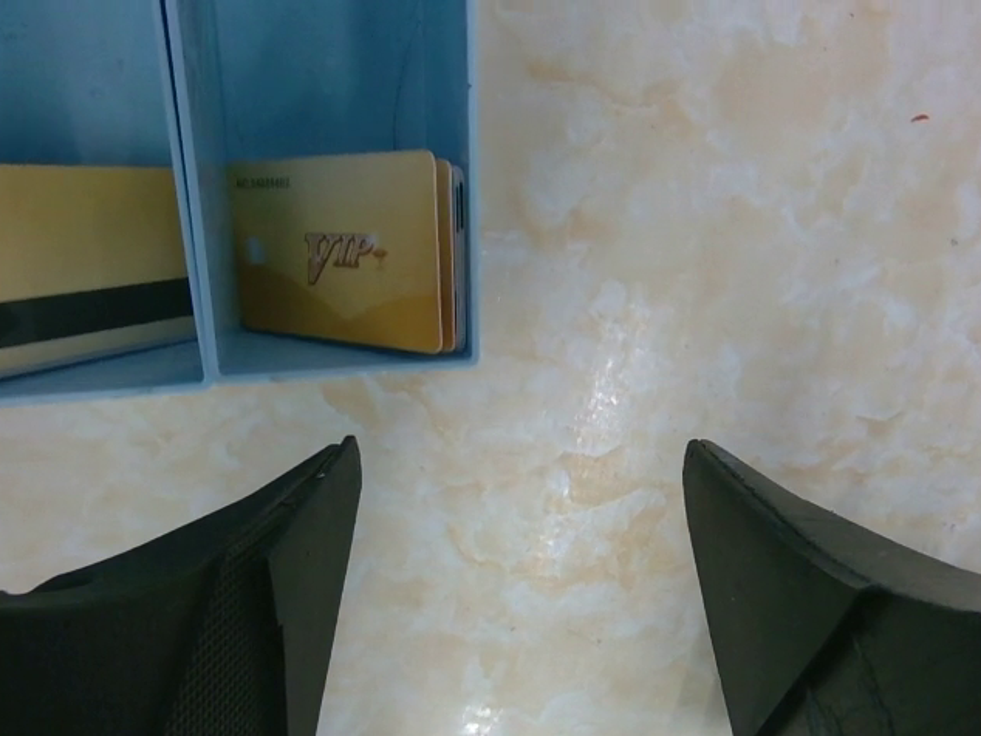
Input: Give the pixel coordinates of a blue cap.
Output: This photo doesn't show any blue cap.
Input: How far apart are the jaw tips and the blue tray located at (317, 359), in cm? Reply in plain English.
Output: Around 7.8 cm to the blue tray located at (317, 359).
